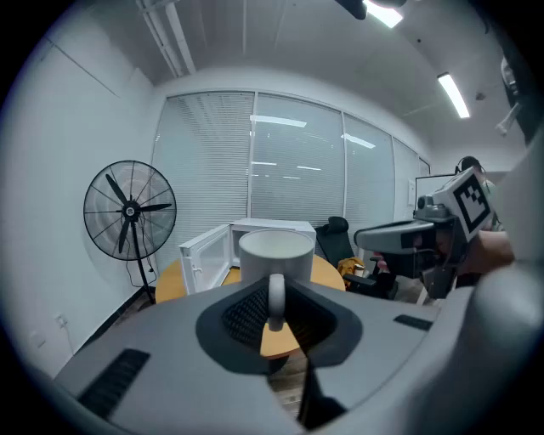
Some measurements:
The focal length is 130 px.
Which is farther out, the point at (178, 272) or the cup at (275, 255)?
That's the point at (178, 272).
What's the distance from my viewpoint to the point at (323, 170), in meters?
Roughly 1.308 meters from the viewpoint.
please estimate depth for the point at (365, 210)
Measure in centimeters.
The camera is 146.1 centimeters from the point at (365, 210).
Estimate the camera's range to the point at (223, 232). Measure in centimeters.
Around 54.3 centimeters.
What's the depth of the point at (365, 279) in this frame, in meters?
0.720 meters, roughly.
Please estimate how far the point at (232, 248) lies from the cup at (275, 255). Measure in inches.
About 23.8 inches.
